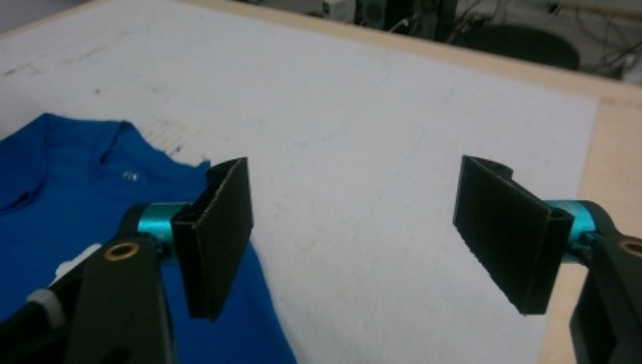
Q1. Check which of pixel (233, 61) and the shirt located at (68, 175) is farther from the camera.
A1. Pixel (233, 61).

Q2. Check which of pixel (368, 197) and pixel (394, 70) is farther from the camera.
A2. Pixel (394, 70).

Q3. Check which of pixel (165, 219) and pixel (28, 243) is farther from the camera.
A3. Pixel (28, 243).

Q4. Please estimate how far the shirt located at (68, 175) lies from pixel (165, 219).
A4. Around 0.281 meters.

